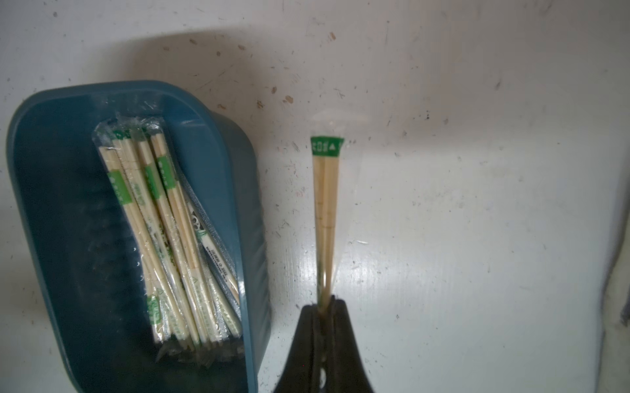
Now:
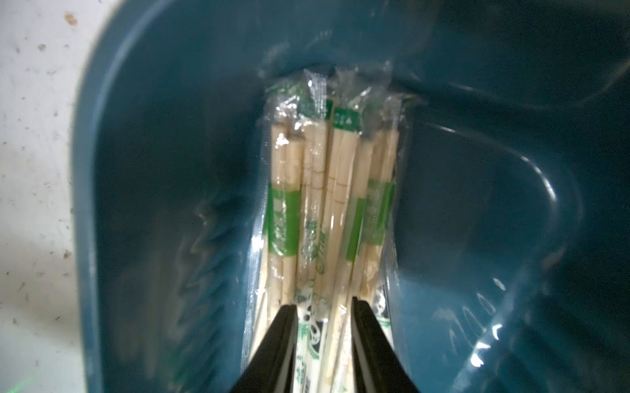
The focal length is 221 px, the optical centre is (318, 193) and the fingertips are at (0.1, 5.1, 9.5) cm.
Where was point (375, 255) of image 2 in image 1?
[173, 194]
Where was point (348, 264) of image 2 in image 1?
[157, 200]
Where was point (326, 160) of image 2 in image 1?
[125, 154]
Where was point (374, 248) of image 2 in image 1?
[170, 190]
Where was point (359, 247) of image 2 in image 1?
[160, 190]
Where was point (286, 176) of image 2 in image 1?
[112, 166]
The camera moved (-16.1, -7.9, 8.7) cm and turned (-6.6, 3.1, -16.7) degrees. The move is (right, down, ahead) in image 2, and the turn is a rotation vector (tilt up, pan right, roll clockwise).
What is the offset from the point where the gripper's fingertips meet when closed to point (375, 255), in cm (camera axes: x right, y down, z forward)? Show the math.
Match in image 1: (173, 194)
Lens distortion: small
Corrected for the turn = (173, 194) rotated by (6.6, -3.1, 16.7) degrees = (163, 122)
Shift in x = 163 − 375 = -212 px
Pixels from centre = 163 − 318 = -155 px
Depth = (focal length × move right − pixels from centre × move ahead) ÷ shift = (221 × (-16.1) − (-155) × 8.7) ÷ (-212) = (-3558.1 − (-1348.5)) ÷ (-212) = -2209.6 ÷ (-212) = 10.4 cm
Right of the camera ≈ 2.7 cm
Down from the camera ≈ 2.7 cm
From the fingertips = (right, down, depth) − fingertips = (2.7, 2.7, 10.4) − (0.1, 5.1, 9.5) = (2.6, -2.4, 0.9) cm
If I closed now, would that point be between the fingertips? no
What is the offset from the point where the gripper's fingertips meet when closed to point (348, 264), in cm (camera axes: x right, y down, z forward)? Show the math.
Match in image 1: (157, 200)
Lens distortion: small
Corrected for the turn = (157, 200) rotated by (6.6, -3.1, 16.7) degrees = (144, 123)
Shift in x = 144 − 348 = -204 px
Pixels from centre = 144 − 318 = -174 px
Depth = (focal length × move right − pixels from centre × move ahead) ÷ shift = (221 × (-16.1) − (-174) × 8.7) ÷ (-204) = (-3558.1 − (-1513.8)) ÷ (-204) = -2044.3 ÷ (-204) = 10.0 cm
Right of the camera ≈ 1.3 cm
Down from the camera ≈ 3.0 cm
From the fingertips = (right, down, depth) − fingertips = (1.3, 3.0, 10.0) − (0.1, 5.1, 9.5) = (1.2, -2.1, 0.5) cm
If I closed now, would that point be between the fingertips? maybe
